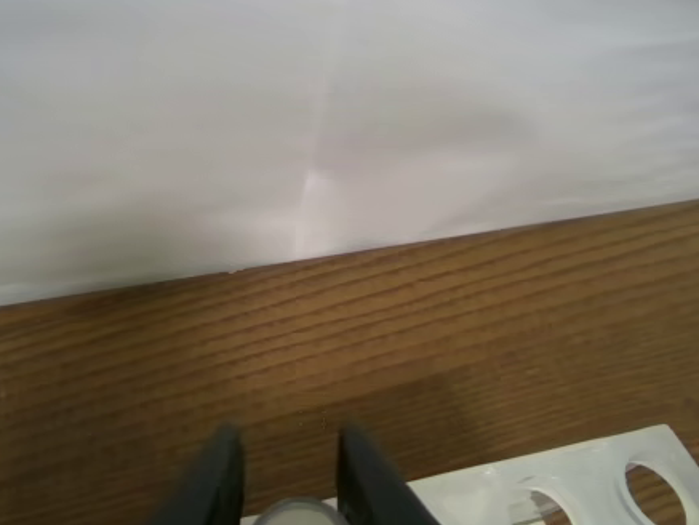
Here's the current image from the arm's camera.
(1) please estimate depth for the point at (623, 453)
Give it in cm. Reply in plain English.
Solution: The point at (623, 453) has a depth from the camera of 13 cm.
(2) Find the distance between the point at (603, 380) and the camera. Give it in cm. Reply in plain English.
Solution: The camera is separated from the point at (603, 380) by 26 cm.
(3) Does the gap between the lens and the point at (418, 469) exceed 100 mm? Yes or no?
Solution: Yes.
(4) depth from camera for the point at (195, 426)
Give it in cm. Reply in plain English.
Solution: The point at (195, 426) appears at a camera distance of 21 cm.
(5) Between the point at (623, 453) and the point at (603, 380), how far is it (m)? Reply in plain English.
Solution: The vector from the point at (603, 380) to the point at (623, 453) has a length of 0.14 m.
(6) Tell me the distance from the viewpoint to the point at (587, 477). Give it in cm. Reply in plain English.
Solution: The camera sees the point at (587, 477) at a depth of 13 cm.
